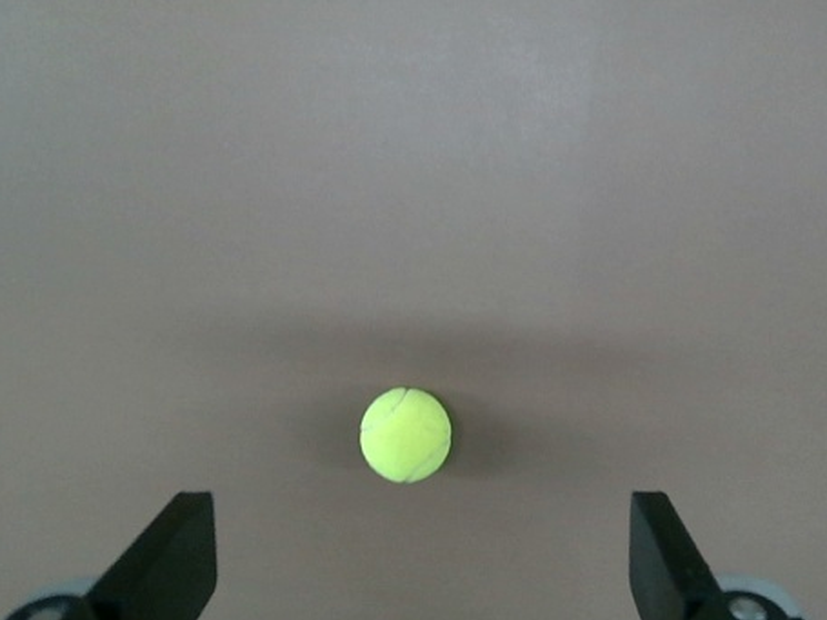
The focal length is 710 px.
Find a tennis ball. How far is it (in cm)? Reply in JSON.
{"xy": [404, 437], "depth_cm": 49.2}
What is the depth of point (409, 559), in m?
0.552
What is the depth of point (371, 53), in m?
0.520
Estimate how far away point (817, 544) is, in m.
0.547
